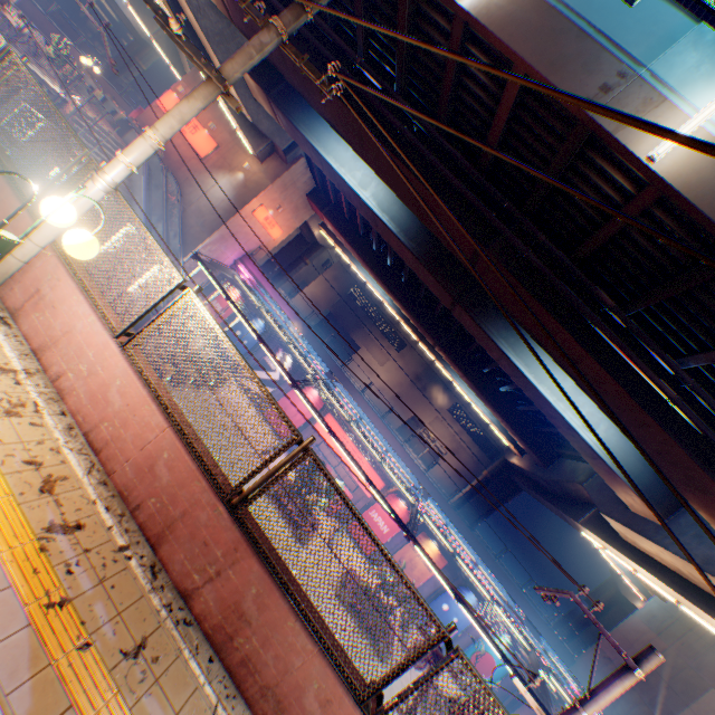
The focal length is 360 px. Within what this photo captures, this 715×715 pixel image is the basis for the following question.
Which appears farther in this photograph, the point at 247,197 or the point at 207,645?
the point at 247,197

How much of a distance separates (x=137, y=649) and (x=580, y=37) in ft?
37.1

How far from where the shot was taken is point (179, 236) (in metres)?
25.8

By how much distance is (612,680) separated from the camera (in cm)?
521

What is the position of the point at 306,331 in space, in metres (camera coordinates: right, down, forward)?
(-4.06, -2.10, 28.53)

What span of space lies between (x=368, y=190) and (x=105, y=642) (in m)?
17.0

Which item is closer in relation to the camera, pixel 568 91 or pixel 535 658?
pixel 568 91

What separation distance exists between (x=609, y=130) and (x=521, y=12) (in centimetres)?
299

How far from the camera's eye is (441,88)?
9055 mm

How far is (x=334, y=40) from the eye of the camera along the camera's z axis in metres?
11.1

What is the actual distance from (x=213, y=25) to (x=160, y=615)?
72.4ft

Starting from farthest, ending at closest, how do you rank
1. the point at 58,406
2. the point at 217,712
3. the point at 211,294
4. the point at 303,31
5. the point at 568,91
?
the point at 211,294 > the point at 303,31 > the point at 568,91 > the point at 58,406 > the point at 217,712

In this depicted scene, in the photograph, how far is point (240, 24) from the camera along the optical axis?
13.8 m

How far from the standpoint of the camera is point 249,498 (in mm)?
4062

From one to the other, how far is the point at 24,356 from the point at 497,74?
595 centimetres

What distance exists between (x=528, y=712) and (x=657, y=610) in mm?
10247

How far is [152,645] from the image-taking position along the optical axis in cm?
351

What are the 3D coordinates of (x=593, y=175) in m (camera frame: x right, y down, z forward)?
(5.03, -3.87, 7.61)

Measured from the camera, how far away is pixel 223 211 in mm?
26062

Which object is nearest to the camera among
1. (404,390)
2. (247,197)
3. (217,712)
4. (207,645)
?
(217,712)

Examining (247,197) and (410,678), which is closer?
(410,678)

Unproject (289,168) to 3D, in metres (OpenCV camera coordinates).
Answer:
(-4.87, -13.65, 25.77)

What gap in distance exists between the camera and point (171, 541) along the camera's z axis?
420 centimetres
